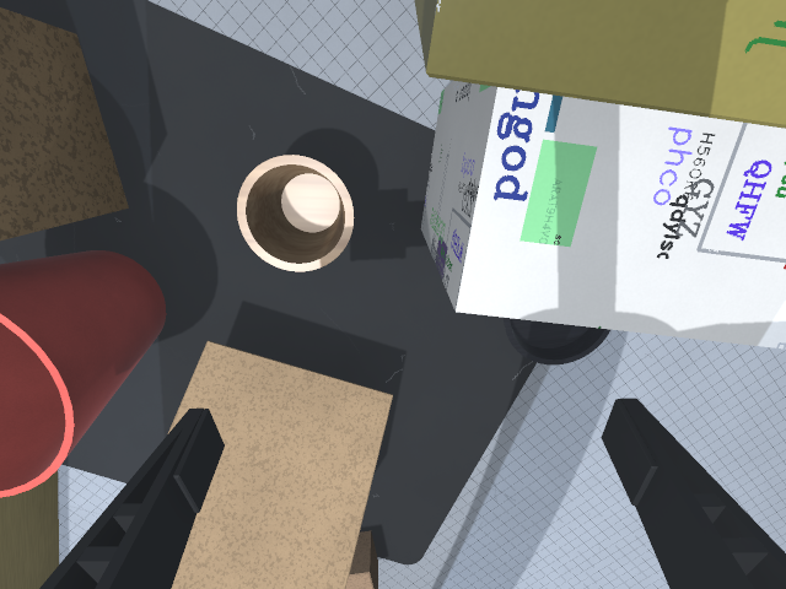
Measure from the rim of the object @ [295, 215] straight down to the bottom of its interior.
41 mm.
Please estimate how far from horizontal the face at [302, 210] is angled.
0 degrees.
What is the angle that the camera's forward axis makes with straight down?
19 degrees.
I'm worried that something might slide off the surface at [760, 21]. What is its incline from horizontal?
19 degrees.
